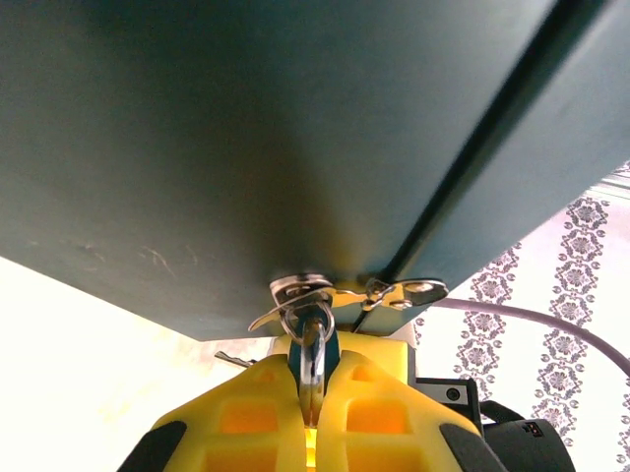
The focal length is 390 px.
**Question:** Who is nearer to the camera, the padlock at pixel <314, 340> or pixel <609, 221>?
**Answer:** The padlock at pixel <314, 340> is nearer.

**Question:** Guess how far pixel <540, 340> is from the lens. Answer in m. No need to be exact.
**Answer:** Somewhere near 0.66 m.

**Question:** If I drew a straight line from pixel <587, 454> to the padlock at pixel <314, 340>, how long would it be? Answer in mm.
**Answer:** Straight line: 774 mm.

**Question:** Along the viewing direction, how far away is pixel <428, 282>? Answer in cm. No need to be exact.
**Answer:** The camera is 8 cm from pixel <428, 282>.

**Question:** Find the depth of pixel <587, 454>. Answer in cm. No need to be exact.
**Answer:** It's roughly 62 cm from the lens.

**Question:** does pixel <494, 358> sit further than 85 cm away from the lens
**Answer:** nope

